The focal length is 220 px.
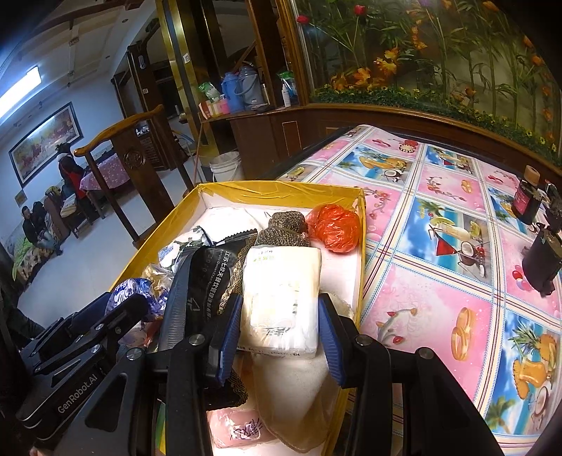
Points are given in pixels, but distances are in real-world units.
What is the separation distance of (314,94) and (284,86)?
0.22 meters

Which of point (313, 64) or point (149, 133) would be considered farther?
point (149, 133)

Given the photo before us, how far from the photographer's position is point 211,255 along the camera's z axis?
0.16 meters

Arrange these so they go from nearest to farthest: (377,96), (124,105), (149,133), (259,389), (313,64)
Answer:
(259,389) < (377,96) < (313,64) < (149,133) < (124,105)

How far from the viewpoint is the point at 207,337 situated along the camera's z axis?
7.9 cm

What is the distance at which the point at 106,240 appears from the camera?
6.734 feet

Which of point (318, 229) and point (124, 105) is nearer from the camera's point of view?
point (318, 229)

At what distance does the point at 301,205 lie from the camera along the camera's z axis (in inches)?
10.63

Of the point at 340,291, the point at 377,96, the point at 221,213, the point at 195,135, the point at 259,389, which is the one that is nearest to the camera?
the point at 259,389

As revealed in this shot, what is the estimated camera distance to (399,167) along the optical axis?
348 mm

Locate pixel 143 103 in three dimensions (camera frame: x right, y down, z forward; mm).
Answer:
(-2162, -2248, 2442)

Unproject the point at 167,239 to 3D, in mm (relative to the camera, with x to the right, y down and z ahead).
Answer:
(-142, -4, 253)

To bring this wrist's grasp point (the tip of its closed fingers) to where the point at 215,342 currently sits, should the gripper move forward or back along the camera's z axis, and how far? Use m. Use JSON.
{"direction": "back", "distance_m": 0.053}

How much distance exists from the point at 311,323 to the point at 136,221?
2.66 m

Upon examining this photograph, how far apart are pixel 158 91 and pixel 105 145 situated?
1.51m

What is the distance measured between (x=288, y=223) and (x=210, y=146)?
7.032 feet

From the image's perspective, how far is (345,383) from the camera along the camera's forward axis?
0.06 metres

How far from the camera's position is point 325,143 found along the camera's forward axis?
0.46m

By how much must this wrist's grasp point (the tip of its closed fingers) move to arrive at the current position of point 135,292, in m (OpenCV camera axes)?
(-0.111, 0.002, 0.008)

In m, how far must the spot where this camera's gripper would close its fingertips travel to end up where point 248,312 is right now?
0.02

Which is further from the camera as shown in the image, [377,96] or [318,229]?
[377,96]

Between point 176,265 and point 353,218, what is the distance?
17.4 centimetres

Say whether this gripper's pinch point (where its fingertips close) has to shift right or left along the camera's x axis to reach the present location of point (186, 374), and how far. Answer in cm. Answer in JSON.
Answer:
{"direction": "left", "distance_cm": 3.1}

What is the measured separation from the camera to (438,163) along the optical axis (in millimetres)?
346

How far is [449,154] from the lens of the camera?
1.215ft

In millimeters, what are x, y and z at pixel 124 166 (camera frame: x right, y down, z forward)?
(-665, -332, 724)

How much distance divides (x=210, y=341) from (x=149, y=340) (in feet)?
0.41
